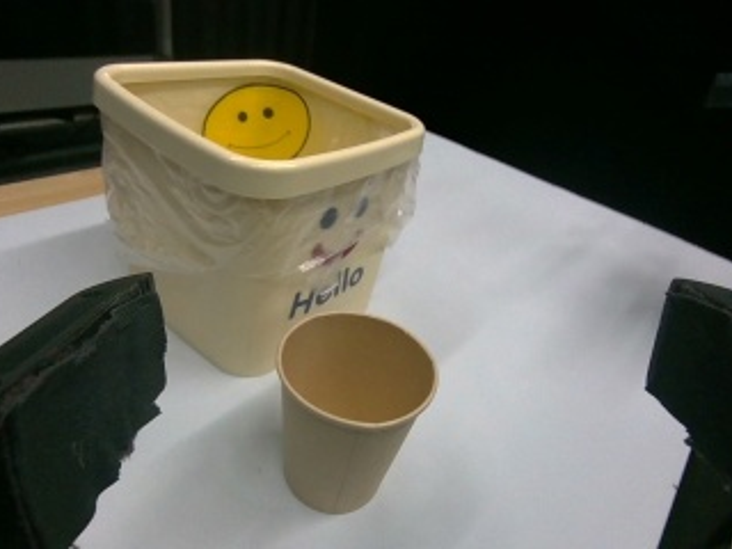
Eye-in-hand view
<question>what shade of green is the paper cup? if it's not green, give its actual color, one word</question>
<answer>Brown</answer>
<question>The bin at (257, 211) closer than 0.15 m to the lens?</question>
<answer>No.</answer>
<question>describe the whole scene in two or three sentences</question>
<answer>A tan paper cup stands upright on a white surface, in front of a cream bin lined with clear plastic. The bin has a printed face and text on its side, plus a round smiley inside. Dark, worn gripper fingers show at the left and right edges, and the background is mostly dark.</answer>
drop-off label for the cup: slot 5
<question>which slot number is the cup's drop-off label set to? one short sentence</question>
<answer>The cup's drop-off label is set to slot 5.</answer>
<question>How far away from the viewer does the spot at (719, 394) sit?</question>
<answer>0.070 m.</answer>
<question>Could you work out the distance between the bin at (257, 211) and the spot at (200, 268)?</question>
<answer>0.059 m.</answer>
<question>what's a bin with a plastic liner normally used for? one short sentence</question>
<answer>It's normally used for collecting trash.</answer>
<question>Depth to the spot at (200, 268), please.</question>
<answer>0.275 m.</answer>
